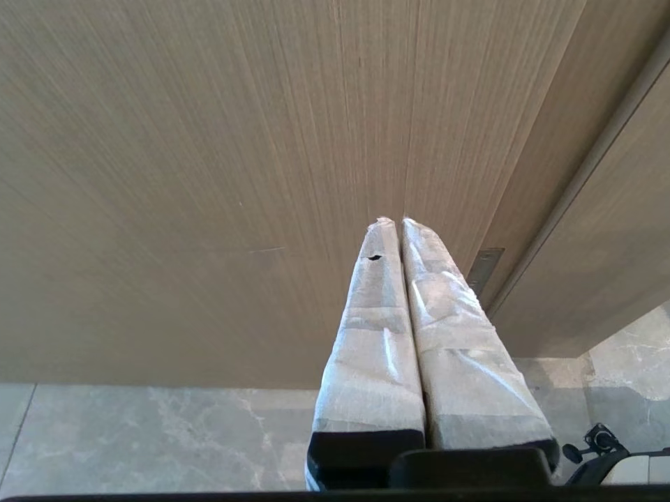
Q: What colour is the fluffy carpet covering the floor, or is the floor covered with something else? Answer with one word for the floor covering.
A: Tiles
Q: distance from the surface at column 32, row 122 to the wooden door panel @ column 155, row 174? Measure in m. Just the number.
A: 0.052
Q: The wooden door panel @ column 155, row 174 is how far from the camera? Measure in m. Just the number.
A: 0.224
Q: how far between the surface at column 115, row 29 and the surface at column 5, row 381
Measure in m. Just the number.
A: 0.762
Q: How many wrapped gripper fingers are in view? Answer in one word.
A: Two
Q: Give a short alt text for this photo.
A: Gripper in front of a wood-grain door
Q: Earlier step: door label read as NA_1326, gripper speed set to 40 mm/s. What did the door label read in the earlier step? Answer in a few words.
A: NA_1326
